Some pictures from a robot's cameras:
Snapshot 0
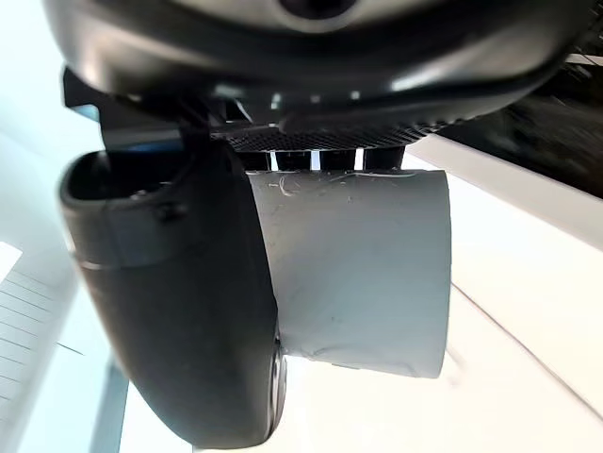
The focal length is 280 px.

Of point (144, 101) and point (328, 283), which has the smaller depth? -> point (144, 101)
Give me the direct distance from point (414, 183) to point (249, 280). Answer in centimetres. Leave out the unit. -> 6.0
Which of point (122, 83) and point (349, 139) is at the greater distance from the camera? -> point (349, 139)
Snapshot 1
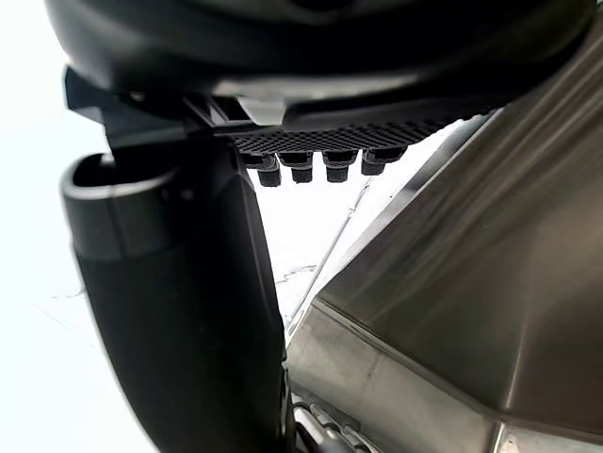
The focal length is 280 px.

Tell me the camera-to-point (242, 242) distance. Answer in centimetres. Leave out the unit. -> 6.0
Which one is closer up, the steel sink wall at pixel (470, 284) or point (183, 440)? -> point (183, 440)
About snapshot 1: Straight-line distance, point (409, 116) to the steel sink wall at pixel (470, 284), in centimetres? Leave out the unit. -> 22.6
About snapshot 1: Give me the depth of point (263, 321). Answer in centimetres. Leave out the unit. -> 6.7
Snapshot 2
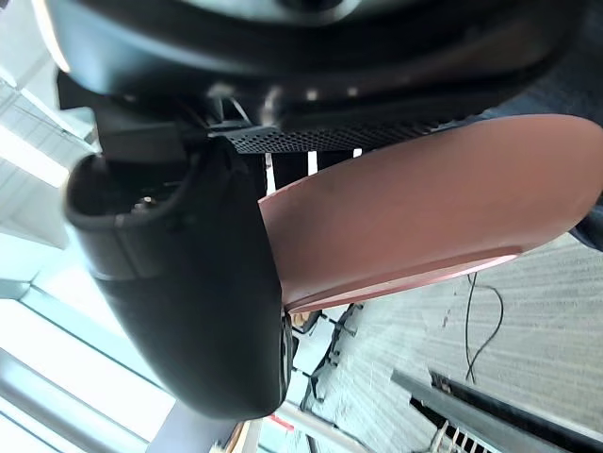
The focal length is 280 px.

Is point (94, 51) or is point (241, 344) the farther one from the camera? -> point (241, 344)
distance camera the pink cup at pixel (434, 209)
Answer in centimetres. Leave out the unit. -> 7.2
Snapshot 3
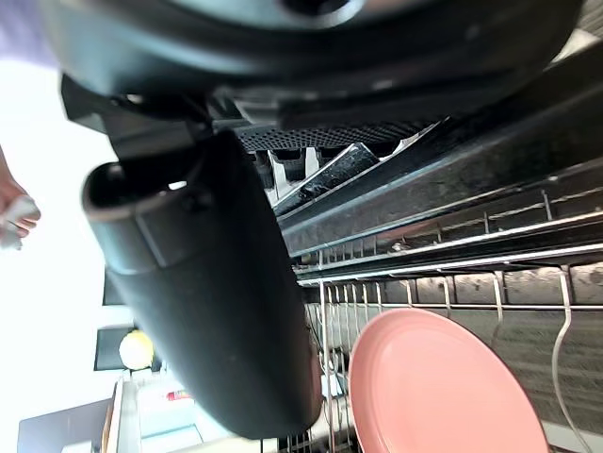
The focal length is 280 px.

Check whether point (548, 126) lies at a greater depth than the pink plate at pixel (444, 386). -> no
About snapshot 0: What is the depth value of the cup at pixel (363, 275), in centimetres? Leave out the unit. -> 8.2
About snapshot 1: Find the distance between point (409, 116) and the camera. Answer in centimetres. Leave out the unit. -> 6.1
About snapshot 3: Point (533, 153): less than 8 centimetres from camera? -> no
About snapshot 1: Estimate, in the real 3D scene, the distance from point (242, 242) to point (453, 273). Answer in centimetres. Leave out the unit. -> 22.3
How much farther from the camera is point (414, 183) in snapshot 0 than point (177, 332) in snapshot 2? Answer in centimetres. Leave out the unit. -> 3.7
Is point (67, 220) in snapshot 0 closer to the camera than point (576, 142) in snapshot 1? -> yes
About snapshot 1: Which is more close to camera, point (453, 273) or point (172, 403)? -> point (172, 403)
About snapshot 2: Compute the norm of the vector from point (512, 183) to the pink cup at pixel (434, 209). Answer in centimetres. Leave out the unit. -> 2.1
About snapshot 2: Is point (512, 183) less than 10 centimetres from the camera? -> yes
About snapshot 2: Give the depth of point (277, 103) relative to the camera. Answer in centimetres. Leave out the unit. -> 5.0
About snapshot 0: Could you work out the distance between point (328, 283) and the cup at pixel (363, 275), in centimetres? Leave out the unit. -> 1.0
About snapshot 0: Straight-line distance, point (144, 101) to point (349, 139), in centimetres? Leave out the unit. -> 5.1
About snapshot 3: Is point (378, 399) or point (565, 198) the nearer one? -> point (565, 198)
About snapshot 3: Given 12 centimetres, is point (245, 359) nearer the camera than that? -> yes
